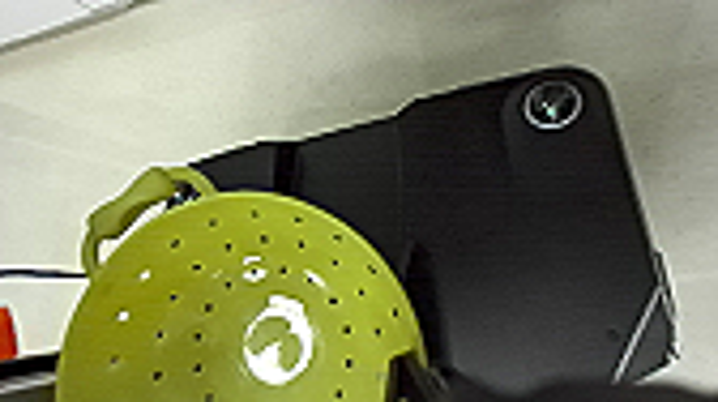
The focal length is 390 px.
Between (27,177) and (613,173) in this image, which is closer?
(613,173)

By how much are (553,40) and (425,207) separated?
486mm

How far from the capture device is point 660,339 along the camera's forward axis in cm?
33.1

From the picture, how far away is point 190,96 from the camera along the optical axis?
105.9 cm

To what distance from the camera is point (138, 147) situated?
1109 mm

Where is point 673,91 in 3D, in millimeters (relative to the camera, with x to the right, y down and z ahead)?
(496, -172, 606)

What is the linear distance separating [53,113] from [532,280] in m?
1.587

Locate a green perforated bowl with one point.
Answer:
[237, 310]

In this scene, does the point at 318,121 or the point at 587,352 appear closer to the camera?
the point at 587,352

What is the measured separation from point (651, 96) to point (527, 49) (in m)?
0.215

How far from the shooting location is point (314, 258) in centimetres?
16.1

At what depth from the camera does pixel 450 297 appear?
0.398 metres

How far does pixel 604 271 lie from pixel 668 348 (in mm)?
110

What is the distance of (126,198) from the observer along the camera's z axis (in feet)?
1.300

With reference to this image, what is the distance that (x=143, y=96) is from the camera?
3.743 ft

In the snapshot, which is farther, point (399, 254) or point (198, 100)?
point (198, 100)

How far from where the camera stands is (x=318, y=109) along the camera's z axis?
87.9cm

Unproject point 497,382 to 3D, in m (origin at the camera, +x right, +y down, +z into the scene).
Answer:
(0.132, 0.173, 0.366)
